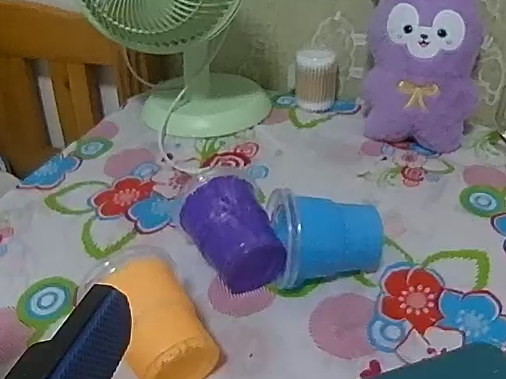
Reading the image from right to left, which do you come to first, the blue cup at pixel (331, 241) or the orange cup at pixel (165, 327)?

the blue cup

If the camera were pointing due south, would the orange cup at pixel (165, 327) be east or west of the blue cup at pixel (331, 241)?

east

